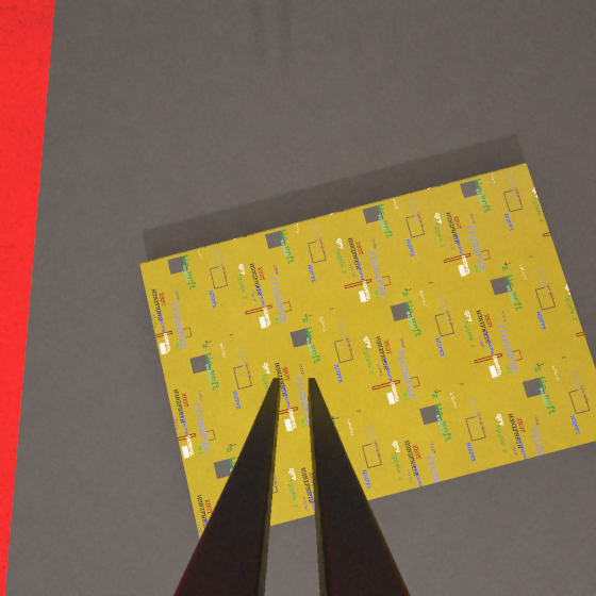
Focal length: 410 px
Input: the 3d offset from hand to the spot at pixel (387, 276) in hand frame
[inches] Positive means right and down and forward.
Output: +2.2, -1.1, +3.9
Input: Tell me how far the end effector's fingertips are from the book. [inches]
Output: 4.0
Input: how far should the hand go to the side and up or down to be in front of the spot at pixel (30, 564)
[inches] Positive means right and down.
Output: -6.2, +5.5
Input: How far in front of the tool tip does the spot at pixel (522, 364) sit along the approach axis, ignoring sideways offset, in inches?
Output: 3.2
